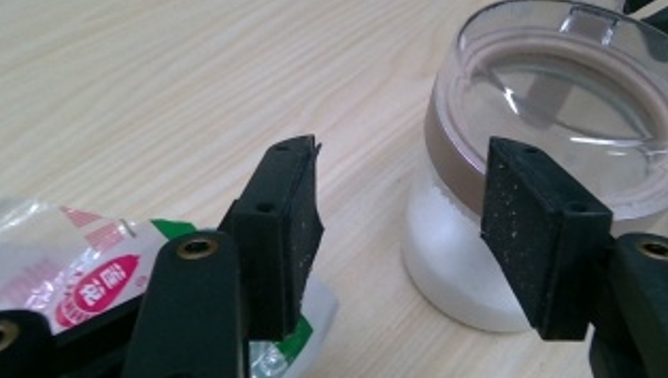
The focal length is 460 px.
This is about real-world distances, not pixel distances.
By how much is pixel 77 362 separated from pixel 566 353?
178 millimetres

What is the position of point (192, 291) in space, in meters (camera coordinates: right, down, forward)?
(-0.019, 0.014, 0.066)

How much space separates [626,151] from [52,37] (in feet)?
1.068

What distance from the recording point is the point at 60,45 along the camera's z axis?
29.5 centimetres

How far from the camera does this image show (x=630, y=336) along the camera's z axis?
6.6cm

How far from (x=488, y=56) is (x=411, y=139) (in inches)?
4.75

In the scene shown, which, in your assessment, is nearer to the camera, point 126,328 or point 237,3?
point 126,328

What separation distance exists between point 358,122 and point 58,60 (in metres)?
0.185

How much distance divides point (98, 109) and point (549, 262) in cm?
25.6

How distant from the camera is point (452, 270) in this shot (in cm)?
16.9

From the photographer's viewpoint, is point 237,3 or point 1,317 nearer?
point 1,317

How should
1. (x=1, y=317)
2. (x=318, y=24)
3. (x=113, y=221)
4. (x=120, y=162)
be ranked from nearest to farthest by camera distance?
(x=1, y=317)
(x=113, y=221)
(x=120, y=162)
(x=318, y=24)

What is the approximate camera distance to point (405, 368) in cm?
18.1

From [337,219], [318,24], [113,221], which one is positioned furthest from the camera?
[318,24]

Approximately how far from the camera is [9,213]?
16.2 cm

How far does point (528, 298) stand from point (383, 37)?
0.248 meters

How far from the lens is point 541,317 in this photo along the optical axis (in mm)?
82

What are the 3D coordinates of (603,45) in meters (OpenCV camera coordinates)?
(0.086, -0.046, 0.139)

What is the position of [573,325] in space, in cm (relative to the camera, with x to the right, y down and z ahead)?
(4.3, 2.5, 8.0)

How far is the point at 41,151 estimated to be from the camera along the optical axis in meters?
0.246

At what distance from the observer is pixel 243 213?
78mm

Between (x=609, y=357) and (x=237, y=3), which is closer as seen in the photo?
(x=609, y=357)

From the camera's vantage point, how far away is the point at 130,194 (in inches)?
9.05
